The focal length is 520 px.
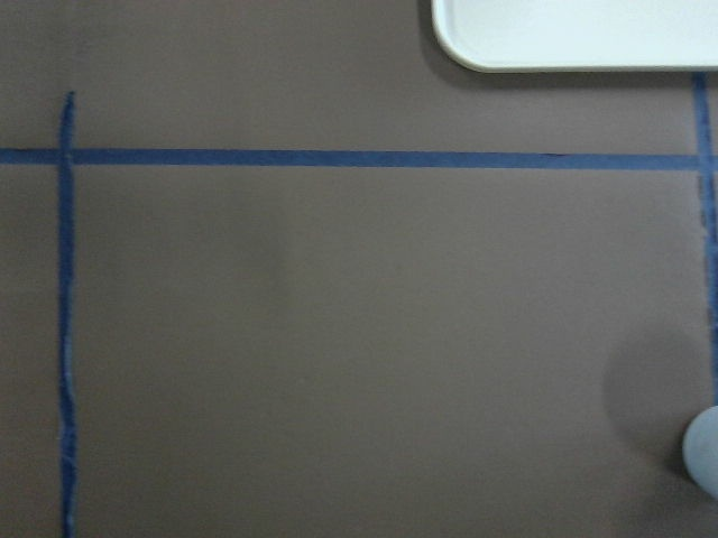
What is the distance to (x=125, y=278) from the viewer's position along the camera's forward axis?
323 millimetres

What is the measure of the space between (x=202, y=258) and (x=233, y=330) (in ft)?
0.160

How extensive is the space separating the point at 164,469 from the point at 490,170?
0.274m

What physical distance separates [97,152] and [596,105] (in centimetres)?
31.5

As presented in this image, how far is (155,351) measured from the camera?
1.056ft

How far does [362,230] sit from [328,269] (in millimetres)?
33

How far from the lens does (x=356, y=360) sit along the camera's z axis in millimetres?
324

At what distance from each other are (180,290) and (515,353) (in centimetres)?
21.2

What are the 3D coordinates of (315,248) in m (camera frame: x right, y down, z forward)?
(-0.027, -0.015, 0.325)

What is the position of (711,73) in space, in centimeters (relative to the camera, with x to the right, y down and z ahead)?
(22.6, -12.8, 33.3)

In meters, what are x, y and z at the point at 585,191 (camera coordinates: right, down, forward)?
(0.142, -0.051, 0.329)

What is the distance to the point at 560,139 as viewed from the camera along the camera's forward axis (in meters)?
0.329

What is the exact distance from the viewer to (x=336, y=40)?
1.082ft

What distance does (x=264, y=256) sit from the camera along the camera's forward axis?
0.324m

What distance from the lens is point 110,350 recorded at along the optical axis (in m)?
0.321

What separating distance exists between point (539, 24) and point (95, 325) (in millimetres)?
337

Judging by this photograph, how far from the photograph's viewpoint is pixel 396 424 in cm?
32.4

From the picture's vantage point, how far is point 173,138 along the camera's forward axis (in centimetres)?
32.6
